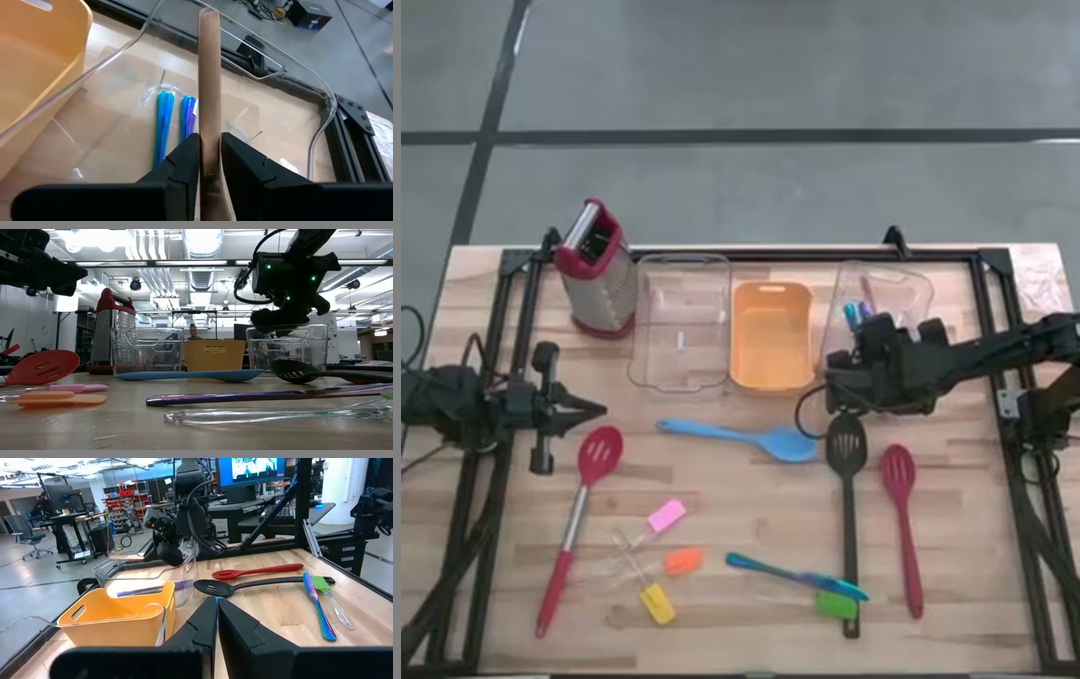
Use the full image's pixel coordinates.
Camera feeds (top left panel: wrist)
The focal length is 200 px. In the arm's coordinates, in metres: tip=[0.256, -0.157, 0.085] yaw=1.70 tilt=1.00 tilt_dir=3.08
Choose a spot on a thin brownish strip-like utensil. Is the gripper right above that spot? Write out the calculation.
Thin brownish strip-like utensil: pixel (209, 73)
Where the gripper would land: (214, 144)
Offset right in the picture ≈ -0.011 m
Offset up in the picture ≈ 0.026 m
Picture right, in the arm's axes = (cos(yaw), sin(yaw)) = (cos(1.70), sin(1.70)) = (-0.129, 0.992)
Picture up, in the arm's axes = (-sin(yaw), cos(yaw)) = (-0.992, -0.129)
Move = offset right × picture right + offset up × picture up = -0.011 × (-0.129, 0.992) + 0.026 × (-0.992, -0.129) = (-0.024, -0.014) m
Target = tip + move = (0.256, -0.157) + (-0.024, -0.014) = (0.232, -0.171) m
Distance to move = √((-0.024)² + (-0.014)²) = 0.028 m
Lined up (within 0.02 m)? 0.028 ≥ 0.02, so no
